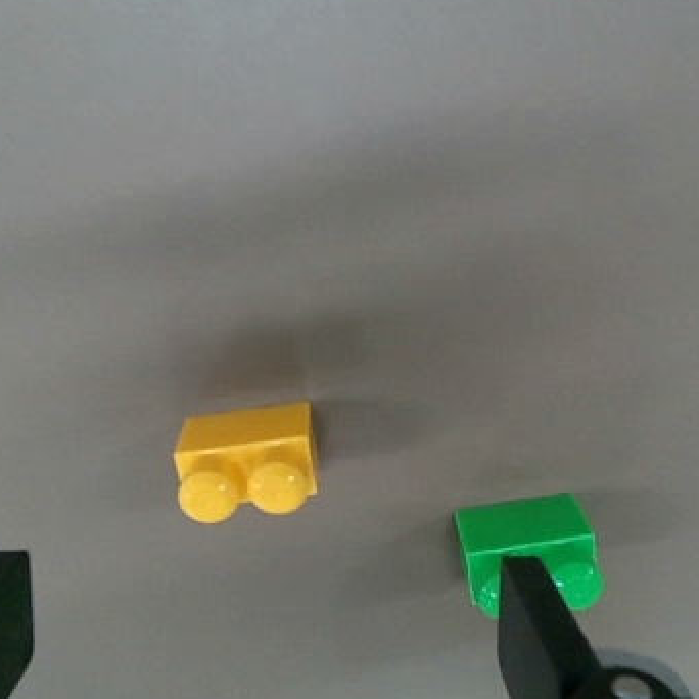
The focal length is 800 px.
Input: If you rotated the image a full 360 degrees, which side of the green brick at (546, 528) would the yellow block at (242, 456) be on, left or right?
A) left
B) right
Output: A
Input: Sweeping the green brick at (546, 528) farther from the yellow block at (242, 456): fingers go on which side of the green brick at (546, 528), left or right, in the camera view?
A) left
B) right
Output: A
